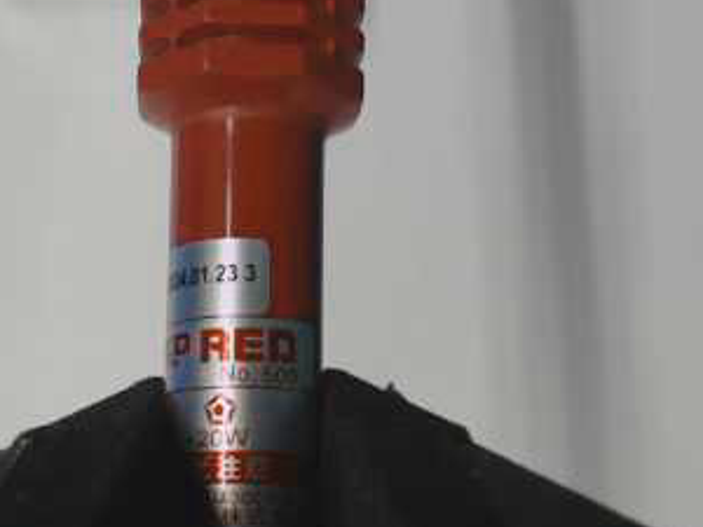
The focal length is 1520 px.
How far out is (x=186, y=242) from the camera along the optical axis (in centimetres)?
15.6

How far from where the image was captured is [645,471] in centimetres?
30.1

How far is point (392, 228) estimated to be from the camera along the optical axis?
0.942 feet

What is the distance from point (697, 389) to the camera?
1.002 feet

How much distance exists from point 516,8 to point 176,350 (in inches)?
6.26

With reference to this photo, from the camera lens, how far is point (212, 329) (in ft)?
0.504

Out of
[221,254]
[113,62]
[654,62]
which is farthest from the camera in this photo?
[654,62]

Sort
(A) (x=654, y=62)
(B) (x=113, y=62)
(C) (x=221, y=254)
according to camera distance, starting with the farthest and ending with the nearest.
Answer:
(A) (x=654, y=62)
(B) (x=113, y=62)
(C) (x=221, y=254)

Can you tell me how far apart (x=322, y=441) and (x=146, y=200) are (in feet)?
0.425

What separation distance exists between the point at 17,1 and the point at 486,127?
90mm

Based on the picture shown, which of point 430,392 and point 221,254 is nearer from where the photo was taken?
point 221,254

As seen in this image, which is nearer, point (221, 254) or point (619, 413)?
point (221, 254)

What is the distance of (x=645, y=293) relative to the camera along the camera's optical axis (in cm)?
30.2

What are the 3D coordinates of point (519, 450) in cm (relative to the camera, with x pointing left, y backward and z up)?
(-3.2, -29.3, -3.6)

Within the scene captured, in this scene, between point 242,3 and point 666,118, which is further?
point 666,118

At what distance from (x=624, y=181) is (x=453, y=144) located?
0.036 m

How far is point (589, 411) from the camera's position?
11.73 inches

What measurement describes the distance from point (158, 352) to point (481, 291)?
0.063 m

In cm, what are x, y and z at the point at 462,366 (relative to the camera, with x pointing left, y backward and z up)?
(-2.1, -29.0, -2.0)

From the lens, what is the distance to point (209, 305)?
154 mm

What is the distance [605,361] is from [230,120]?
16.0cm

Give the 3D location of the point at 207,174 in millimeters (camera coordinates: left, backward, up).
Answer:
(15, -156, 9)

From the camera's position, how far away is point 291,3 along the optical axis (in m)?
0.155
